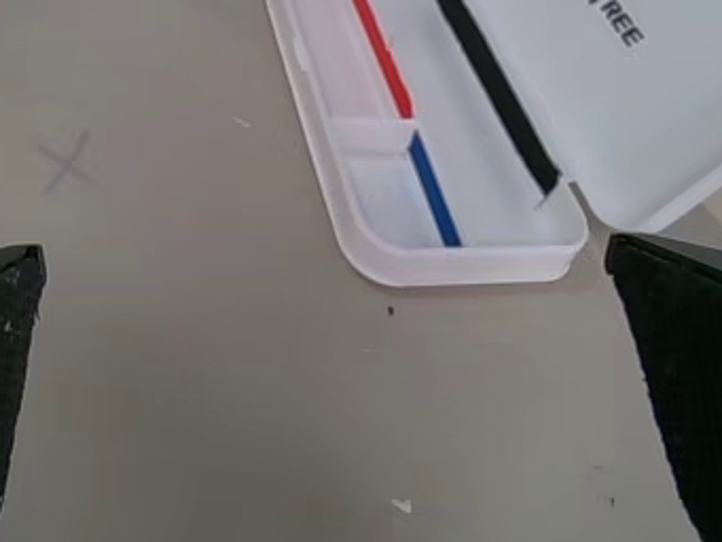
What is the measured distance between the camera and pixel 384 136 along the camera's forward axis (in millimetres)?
291

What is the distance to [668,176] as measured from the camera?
0.259m

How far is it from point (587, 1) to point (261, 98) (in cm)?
11.8

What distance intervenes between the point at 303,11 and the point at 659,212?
153 mm

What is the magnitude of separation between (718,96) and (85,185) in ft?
0.612

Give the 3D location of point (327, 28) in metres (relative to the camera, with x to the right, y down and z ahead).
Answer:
(-0.013, -0.095, 0.318)

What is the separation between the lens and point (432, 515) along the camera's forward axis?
0.624 ft

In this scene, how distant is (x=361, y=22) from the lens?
328 millimetres

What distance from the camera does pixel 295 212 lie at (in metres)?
0.256

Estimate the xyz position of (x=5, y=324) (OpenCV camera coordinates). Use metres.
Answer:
(-0.039, 0.006, 0.087)

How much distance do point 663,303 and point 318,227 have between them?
16.6 cm

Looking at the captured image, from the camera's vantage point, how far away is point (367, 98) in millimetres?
300

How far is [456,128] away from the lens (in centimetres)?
30.3

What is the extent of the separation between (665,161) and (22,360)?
0.215 metres

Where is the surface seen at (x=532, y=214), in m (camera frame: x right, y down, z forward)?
(0.056, -0.019, 0.283)

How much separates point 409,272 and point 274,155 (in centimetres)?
6.3

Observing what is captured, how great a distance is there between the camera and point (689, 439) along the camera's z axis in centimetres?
9.0

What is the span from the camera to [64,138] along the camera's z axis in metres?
0.252
